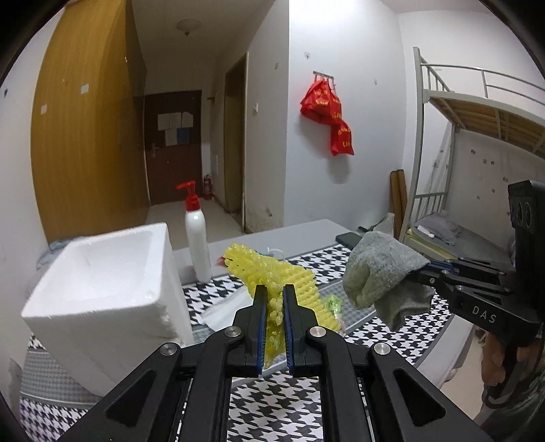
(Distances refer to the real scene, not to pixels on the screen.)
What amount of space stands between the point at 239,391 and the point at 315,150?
1512 mm

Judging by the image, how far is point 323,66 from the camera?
1.151m

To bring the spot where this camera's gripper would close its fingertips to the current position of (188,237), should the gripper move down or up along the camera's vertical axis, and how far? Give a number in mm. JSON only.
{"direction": "up", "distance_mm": 33}

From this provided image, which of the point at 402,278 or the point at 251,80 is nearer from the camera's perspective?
the point at 402,278

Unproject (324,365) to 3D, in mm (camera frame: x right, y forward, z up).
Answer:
(17, 61, -44)

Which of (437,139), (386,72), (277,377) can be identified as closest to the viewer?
(277,377)

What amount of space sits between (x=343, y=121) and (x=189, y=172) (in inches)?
114.75

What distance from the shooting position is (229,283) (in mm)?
404

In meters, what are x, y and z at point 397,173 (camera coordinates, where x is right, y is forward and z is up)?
(1.376, 1.964, 0.704)

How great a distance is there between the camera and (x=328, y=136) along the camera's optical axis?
1427 mm

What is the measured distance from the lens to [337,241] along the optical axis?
1.877 ft

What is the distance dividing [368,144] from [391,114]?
536mm

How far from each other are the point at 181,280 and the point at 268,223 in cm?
140.9

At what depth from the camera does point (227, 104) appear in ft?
7.472

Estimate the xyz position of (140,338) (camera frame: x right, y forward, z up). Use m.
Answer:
(-0.112, 0.135, -0.087)

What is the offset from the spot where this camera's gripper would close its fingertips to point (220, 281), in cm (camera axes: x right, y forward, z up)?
(-10.7, 27.8, -5.6)

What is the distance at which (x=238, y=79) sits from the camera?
2033mm

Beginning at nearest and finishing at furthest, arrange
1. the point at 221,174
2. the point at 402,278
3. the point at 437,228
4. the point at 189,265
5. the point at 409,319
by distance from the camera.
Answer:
the point at 402,278
the point at 409,319
the point at 189,265
the point at 437,228
the point at 221,174

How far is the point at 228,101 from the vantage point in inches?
88.98

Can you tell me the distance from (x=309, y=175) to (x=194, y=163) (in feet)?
8.779

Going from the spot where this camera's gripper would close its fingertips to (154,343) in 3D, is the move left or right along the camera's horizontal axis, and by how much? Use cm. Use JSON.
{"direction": "left", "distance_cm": 10.4}

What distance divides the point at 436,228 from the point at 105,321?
5.781 ft

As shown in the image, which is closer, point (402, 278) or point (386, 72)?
point (402, 278)

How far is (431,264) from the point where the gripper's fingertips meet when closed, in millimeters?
135

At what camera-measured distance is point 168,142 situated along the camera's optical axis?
3.017 m

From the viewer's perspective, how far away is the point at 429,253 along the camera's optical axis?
3.624ft

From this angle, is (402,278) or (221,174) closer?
(402,278)
